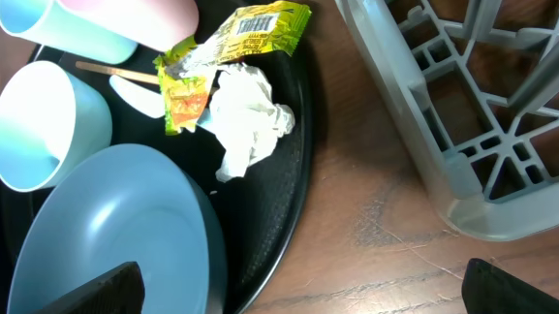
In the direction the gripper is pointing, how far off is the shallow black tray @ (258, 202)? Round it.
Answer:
5 in.
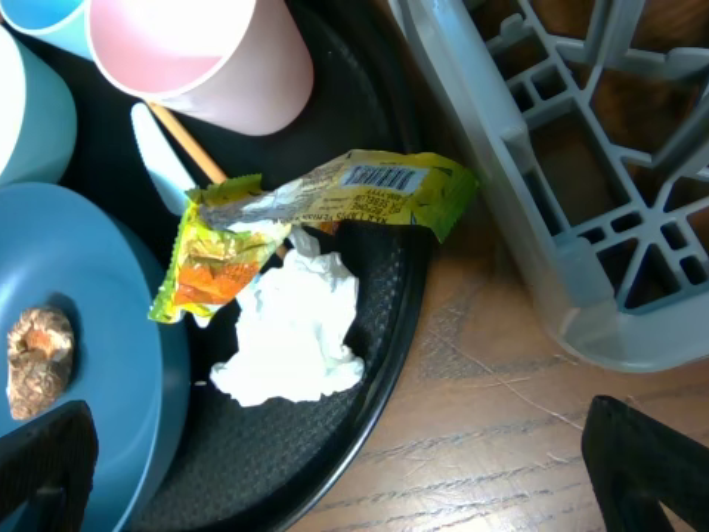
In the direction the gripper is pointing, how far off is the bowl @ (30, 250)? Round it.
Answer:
8 in.
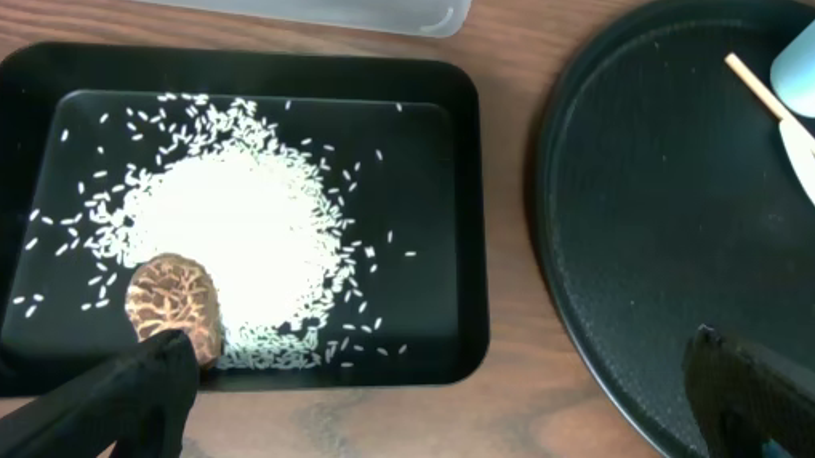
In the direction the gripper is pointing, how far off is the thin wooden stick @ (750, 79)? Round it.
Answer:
12 in.
